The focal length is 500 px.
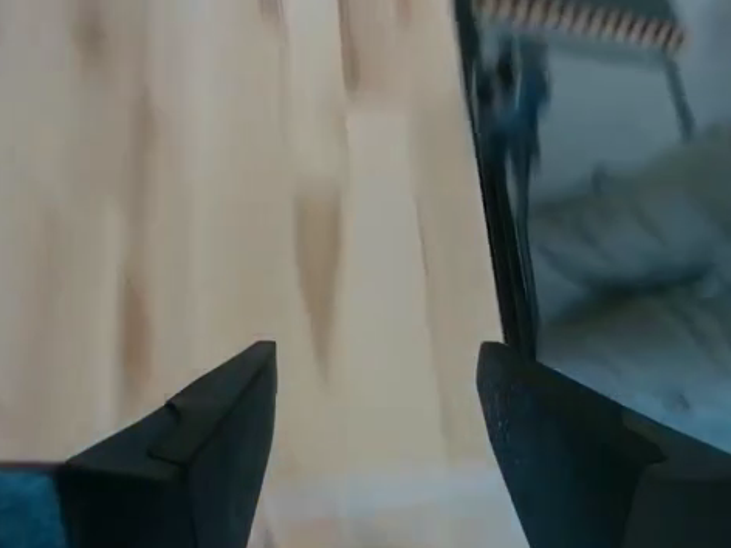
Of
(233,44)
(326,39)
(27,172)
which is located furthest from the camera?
(326,39)

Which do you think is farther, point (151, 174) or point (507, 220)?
point (507, 220)

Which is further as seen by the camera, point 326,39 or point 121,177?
point 326,39

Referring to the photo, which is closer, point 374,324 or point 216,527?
point 216,527

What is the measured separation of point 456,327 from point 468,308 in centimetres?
1.6

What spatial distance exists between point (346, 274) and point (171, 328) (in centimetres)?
10.4

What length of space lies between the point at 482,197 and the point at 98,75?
0.832 ft

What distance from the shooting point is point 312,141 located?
1.046 ft

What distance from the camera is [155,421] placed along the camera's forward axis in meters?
0.07

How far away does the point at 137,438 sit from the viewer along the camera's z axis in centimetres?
6.2

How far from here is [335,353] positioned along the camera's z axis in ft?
0.93

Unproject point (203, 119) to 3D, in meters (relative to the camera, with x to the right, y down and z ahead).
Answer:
(-0.097, -0.093, 0.297)

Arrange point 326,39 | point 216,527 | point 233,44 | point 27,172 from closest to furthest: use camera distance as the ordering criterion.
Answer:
point 216,527 → point 27,172 → point 233,44 → point 326,39

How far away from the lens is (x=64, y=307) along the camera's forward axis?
9.49 inches

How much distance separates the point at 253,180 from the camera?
0.30 meters

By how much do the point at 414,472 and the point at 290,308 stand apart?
0.377 feet

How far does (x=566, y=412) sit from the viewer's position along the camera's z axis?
7.7cm

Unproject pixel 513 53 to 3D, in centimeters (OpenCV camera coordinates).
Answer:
(9.6, -14.3, 33.1)

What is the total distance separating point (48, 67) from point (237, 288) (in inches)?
6.49

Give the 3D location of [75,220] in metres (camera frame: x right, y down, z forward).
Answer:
(-0.152, -0.028, 0.255)

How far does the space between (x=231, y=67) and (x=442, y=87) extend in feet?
0.50

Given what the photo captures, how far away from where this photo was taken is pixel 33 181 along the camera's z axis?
0.25 meters

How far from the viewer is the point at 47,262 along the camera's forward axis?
244 millimetres
